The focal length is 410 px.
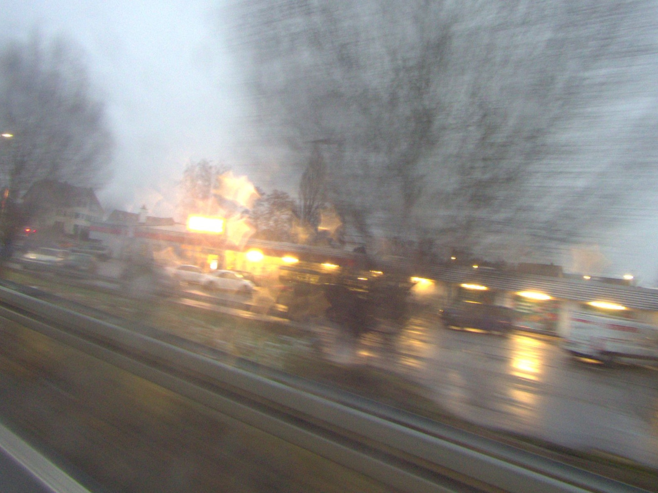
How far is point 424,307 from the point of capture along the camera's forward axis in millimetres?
5737

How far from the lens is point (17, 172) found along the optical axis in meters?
12.5

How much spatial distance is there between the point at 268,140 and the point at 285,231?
44.9 inches

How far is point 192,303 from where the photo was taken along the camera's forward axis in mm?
19246

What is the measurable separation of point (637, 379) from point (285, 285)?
6.86 m

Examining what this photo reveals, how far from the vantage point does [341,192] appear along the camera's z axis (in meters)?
4.94

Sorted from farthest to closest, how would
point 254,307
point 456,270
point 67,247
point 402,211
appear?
1. point 67,247
2. point 254,307
3. point 402,211
4. point 456,270

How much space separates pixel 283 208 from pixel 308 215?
0.65 metres

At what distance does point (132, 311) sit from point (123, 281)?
3894 mm

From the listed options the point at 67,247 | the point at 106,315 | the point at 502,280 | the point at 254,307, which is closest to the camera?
the point at 502,280

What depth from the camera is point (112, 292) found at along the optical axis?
21.2 meters

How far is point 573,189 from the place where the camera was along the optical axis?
4.38 meters

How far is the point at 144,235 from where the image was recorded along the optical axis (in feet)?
174

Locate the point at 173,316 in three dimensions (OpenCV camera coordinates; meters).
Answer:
(-6.88, 3.00, 17.97)

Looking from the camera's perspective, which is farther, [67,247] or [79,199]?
[67,247]

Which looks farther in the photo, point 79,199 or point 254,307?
point 79,199

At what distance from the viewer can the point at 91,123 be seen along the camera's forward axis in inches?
496

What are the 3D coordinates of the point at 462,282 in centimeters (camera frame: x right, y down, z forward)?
(160, 41, 481)

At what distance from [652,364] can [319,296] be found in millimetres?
5946

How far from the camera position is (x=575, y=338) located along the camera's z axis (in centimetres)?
2039

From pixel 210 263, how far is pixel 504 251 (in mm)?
44623

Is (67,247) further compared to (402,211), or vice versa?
(67,247)

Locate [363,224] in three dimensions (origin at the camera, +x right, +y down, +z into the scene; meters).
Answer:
(0.43, -0.27, 5.04)
